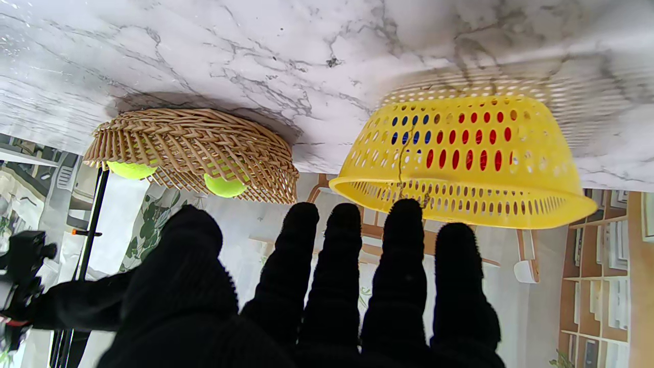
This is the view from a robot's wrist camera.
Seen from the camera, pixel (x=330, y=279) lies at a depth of 11.7 centimetres.
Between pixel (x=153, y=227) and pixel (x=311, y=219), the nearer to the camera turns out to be pixel (x=311, y=219).
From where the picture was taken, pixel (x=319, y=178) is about 80.9 centimetres away.
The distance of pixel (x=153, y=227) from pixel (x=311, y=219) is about 106.5 centimetres.
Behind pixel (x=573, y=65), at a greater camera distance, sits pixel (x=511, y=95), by 3.0 centimetres.
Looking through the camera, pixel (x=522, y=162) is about 14.4 centimetres away.
